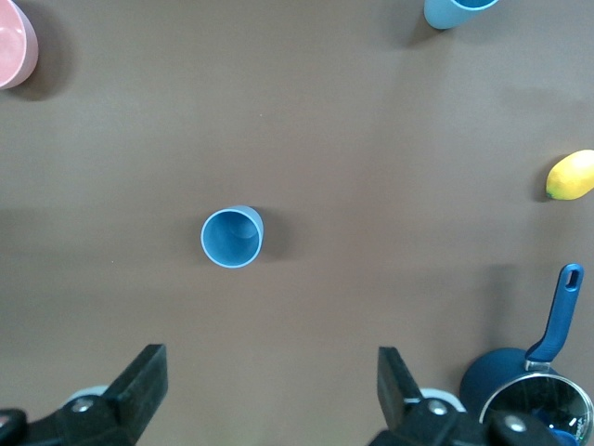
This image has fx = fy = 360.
what is distance of the point at column 452, row 185 to the camera
Give it in cm. Tell me briefly.
Maybe 54.8 cm.
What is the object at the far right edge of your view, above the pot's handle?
It is a yellow lemon.
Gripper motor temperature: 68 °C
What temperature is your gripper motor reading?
68 °C
What's the distance from my viewpoint to the spot located at column 232, row 238 (cm)? Tell me briefly.
About 55.7 cm from the camera.
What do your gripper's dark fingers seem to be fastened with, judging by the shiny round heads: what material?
Metal, like screws
Straight-line distance, the spot located at column 232, row 238 to the point at column 179, row 38 (cm)? Answer in a sentence.
That's roughly 29.9 cm.
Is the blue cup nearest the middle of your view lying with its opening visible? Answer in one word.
Yes
Distance of the point at column 184, row 187 from camera < 90 cm?
Yes
